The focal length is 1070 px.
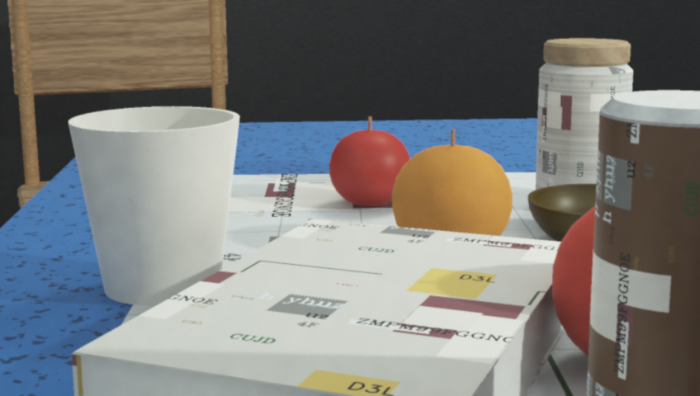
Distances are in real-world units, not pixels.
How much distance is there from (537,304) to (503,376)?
0.06 metres

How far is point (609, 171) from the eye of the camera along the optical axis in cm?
33.6

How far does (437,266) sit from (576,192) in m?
0.23

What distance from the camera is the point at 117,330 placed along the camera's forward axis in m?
0.42

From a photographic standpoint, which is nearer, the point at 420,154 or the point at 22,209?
the point at 420,154

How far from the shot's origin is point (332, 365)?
0.39 metres

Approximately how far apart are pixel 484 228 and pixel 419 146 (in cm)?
41.4

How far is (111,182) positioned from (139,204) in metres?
0.02

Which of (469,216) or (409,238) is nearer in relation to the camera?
(409,238)

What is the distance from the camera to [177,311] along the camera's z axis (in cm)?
44.6

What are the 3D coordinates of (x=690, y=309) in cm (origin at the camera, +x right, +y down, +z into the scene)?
(10.5, 3.4, 32.8)

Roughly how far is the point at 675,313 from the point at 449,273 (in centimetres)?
17.6

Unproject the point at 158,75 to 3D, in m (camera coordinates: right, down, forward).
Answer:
(-0.385, -0.247, 2.148)

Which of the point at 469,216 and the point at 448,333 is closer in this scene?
the point at 448,333

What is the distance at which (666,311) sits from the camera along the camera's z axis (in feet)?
1.08

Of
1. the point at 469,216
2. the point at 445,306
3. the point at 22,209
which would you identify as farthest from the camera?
the point at 22,209

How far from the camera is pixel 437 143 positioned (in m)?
1.05

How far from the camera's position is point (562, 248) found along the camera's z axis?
1.512ft

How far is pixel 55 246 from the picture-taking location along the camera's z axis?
681 mm

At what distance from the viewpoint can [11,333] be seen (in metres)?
0.52

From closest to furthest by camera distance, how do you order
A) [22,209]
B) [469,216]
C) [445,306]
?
[445,306] < [469,216] < [22,209]

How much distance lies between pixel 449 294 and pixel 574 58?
31.6cm

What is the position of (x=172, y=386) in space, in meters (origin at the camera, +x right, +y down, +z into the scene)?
(-0.065, 0.069, 0.389)
